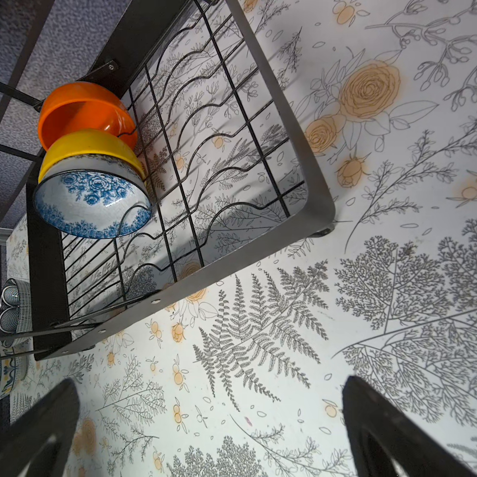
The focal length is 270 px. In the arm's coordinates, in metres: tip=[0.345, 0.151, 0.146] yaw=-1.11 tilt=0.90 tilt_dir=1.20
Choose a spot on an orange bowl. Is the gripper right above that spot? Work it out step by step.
Orange bowl: at (88, 109)
Spot straight below the gripper: (328, 337)
Error right in the image ≈ -0.255 m
Error up in the image ≈ 0.239 m
Image right, in the arm's axes = (cos(yaw), sin(yaw)) = (cos(-1.11), sin(-1.11)) = (0.445, -0.896)
Image up, in the arm's axes = (-sin(yaw), cos(yaw)) = (0.896, 0.445)
Move = error right × image right + error up × image up = -0.255 × (0.445, -0.896) + 0.239 × (0.896, 0.445) = (0.101, 0.335) m
Target = tip + move = (0.345, 0.151) + (0.101, 0.335) = (0.446, 0.486) m
Length of the move = √(0.101² + 0.335²) = 0.350 m
Lined up (within 0.02 m)? 0.350 ≥ 0.02, so no
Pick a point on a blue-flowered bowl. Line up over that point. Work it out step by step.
Blue-flowered bowl: at (92, 202)
Spot straight below the gripper: (328, 337)
Error right in the image ≈ -0.262 m
Error up in the image ≈ 0.131 m
Image right, in the arm's axes = (cos(yaw), sin(yaw)) = (cos(-1.11), sin(-1.11)) = (0.445, -0.896)
Image up, in the arm's axes = (-sin(yaw), cos(yaw)) = (0.896, 0.445)
Move = error right × image right + error up × image up = -0.262 × (0.445, -0.896) + 0.131 × (0.896, 0.445) = (0.001, 0.293) m
Target = tip + move = (0.345, 0.151) + (0.001, 0.293) = (0.346, 0.444) m
Length of the move = √(0.001² + 0.293²) = 0.293 m
Lined up before moving (within 0.02 m)? 0.293 ≥ 0.02, so no
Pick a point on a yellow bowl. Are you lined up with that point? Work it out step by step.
Yellow bowl: at (92, 146)
Spot straight below the gripper: (328, 337)
Error right in the image ≈ -0.186 m
Error up in the image ≈ 0.161 m
Image right, in the arm's axes = (cos(yaw), sin(yaw)) = (cos(-1.11), sin(-1.11)) = (0.445, -0.896)
Image up, in the arm's axes = (-sin(yaw), cos(yaw)) = (0.896, 0.445)
Move = error right × image right + error up × image up = -0.186 × (0.445, -0.896) + 0.161 × (0.896, 0.445) = (0.061, 0.238) m
Target = tip + move = (0.345, 0.151) + (0.061, 0.238) = (0.406, 0.389) m
Length of the move = √(0.061² + 0.238²) = 0.246 m
Lined up (within 0.02 m)? 0.246 ≥ 0.02, so no
